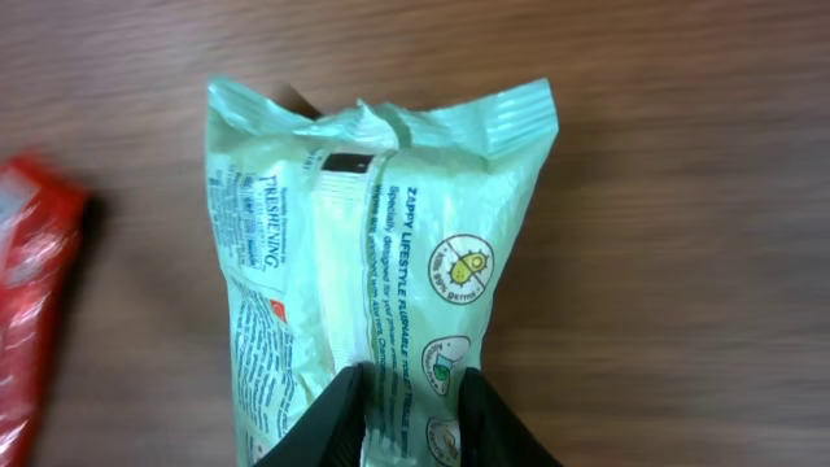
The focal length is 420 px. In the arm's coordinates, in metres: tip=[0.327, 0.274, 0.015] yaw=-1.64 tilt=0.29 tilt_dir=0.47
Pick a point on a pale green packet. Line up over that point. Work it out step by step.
Pale green packet: pixel (367, 200)
Where the gripper would land: (410, 386)
Gap right in the picture: about -0.008 m
Gap up in the picture: about 0.043 m
Picture right, in the arm's axes = (cos(yaw), sin(yaw)) = (cos(-1.64), sin(-1.64)) = (-0.069, -0.998)
Picture up, in the arm's axes = (-sin(yaw), cos(yaw)) = (0.998, -0.069)
Move = gap right * picture right + gap up * picture up = -0.008 * (-0.069, -0.998) + 0.043 * (0.998, -0.069) = (0.043, 0.005) m
Goal = tip + move = (0.327, 0.274) + (0.043, 0.005) = (0.370, 0.279) m
Length of the move = sqrt(0.043^2 + 0.005^2) = 0.043 m
Lined up before the move (within 0.02 m)? 0.043 >= 0.02, so no
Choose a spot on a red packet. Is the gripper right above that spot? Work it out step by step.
Red packet: pixel (42, 200)
Where the gripper would land: (410, 386)
Gap right in the picture: about -0.117 m
Gap up in the picture: about 0.038 m
Picture right, in the arm's axes = (cos(yaw), sin(yaw)) = (cos(-1.64), sin(-1.64)) = (-0.069, -0.998)
Picture up, in the arm's axes = (-sin(yaw), cos(yaw)) = (0.998, -0.069)
Move = gap right * picture right + gap up * picture up = -0.117 * (-0.069, -0.998) + 0.038 * (0.998, -0.069) = (0.046, 0.114) m
Goal = tip + move = (0.327, 0.274) + (0.046, 0.114) = (0.373, 0.388) m
Length of the move = sqrt(0.046^2 + 0.114^2) = 0.123 m
Lined up (within 0.02 m)? 0.123 >= 0.02, so no
